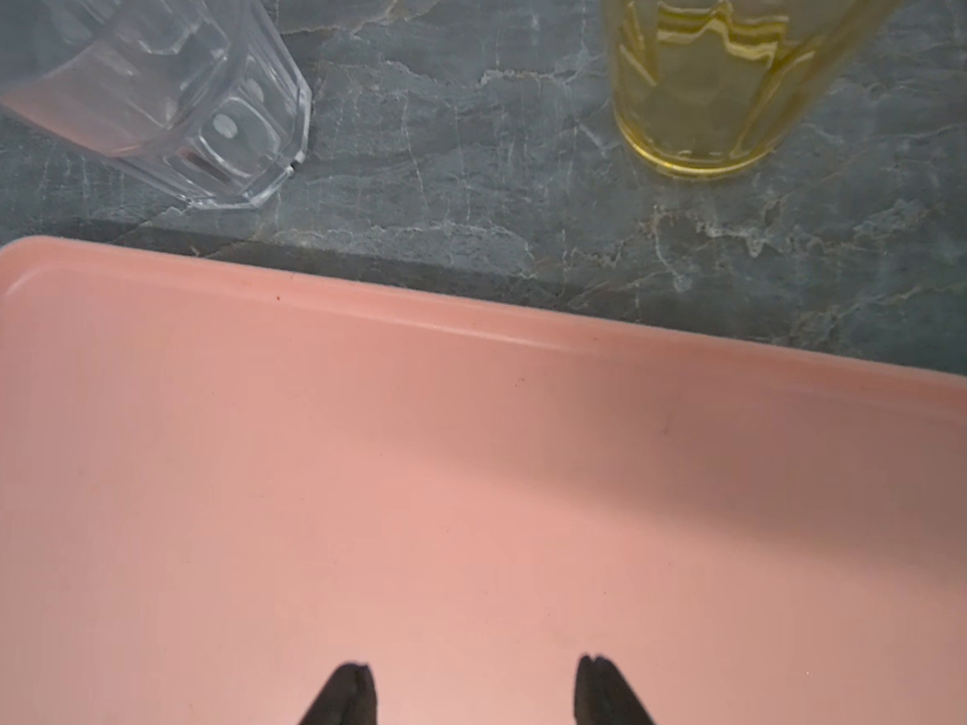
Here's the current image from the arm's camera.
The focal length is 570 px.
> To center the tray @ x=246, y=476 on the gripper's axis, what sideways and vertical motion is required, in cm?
7.9 to the left and 3.7 down
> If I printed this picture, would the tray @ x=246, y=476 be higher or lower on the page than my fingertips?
higher
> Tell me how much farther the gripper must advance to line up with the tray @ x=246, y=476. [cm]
10.4
